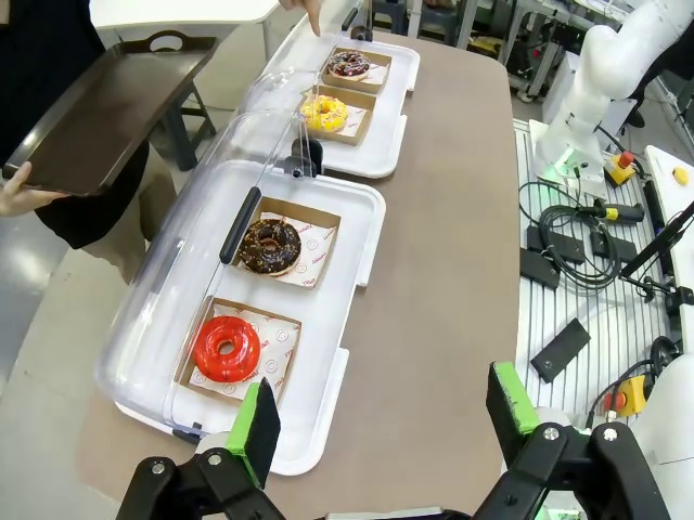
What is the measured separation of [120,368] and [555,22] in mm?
2639

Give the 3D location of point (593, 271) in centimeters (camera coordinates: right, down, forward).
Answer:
(57.7, 1.3, 79.2)

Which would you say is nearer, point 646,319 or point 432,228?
point 432,228

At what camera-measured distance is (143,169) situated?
0.855m

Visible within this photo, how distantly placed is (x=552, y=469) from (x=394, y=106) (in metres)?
0.798

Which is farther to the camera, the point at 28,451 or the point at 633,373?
the point at 28,451

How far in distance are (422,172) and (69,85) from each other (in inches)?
26.45

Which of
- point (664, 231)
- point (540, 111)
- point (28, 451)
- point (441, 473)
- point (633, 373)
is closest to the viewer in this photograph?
point (441, 473)

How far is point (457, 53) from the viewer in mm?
923

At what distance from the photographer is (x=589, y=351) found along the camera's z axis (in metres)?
0.702

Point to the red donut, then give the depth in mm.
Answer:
(226,347), 512 mm

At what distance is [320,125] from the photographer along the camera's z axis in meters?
0.708

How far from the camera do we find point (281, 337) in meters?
0.530

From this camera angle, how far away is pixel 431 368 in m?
0.534

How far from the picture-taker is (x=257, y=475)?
0.350 feet

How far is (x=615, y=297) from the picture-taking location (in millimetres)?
763

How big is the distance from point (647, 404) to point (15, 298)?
2208 mm

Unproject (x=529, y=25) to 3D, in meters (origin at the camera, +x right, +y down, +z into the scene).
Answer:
(1.369, -1.789, 2.317)
